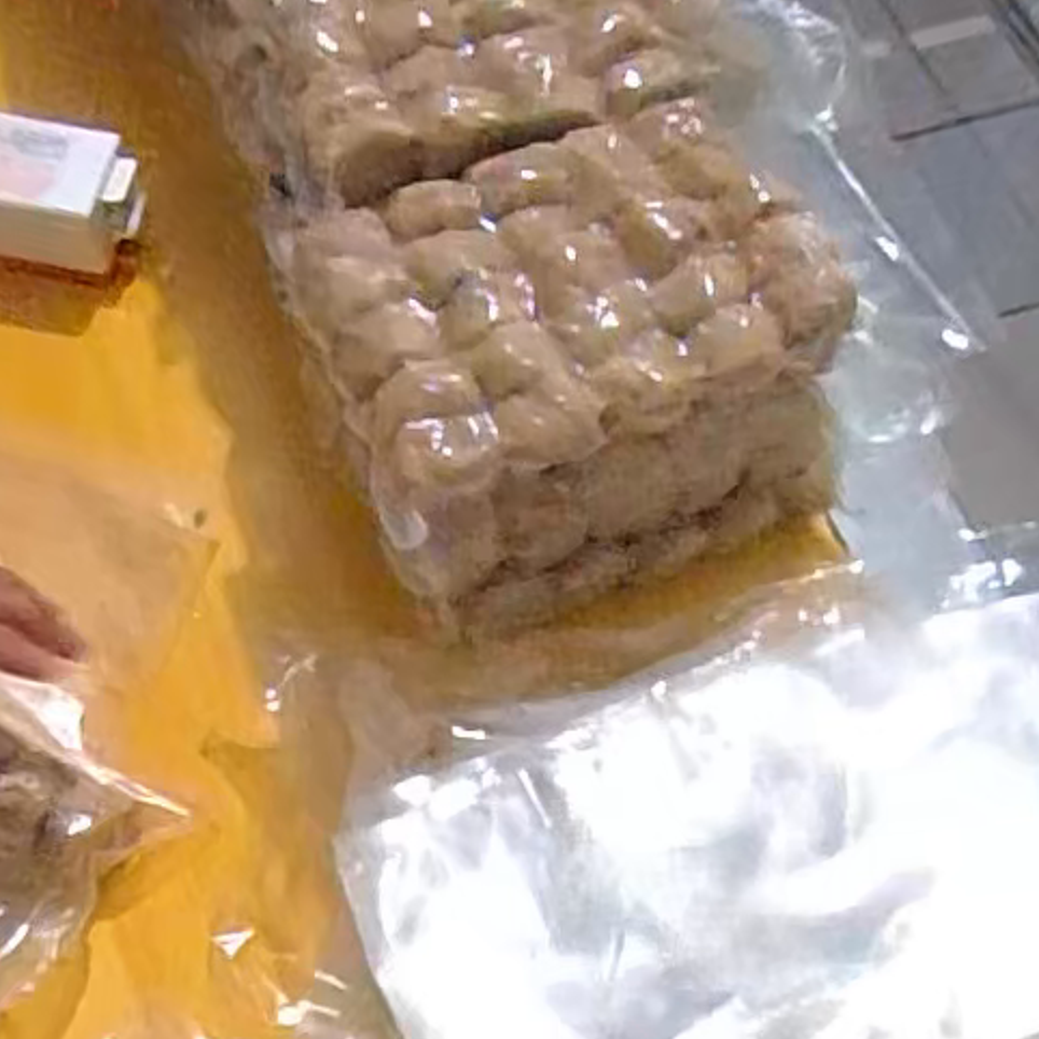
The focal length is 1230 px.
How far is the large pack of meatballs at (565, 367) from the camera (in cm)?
49.6
